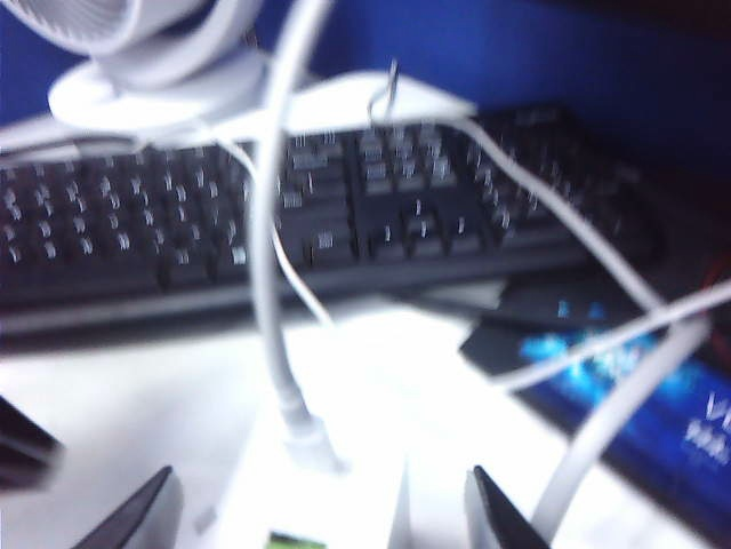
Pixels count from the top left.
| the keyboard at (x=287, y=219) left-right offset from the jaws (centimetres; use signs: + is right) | -4.1 |
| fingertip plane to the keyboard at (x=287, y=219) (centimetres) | 19.1 |
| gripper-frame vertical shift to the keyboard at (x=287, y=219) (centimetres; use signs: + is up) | -4.0 |
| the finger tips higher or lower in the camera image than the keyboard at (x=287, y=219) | lower |
